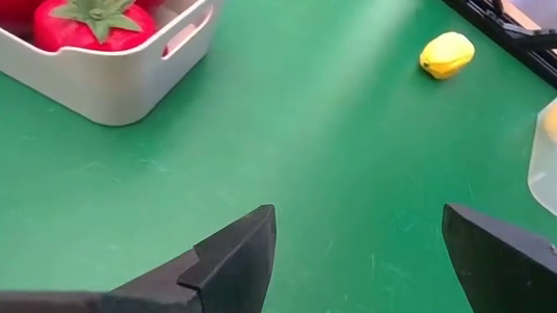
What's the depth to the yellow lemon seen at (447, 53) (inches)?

15.4

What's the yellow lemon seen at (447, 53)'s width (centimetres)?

5.9

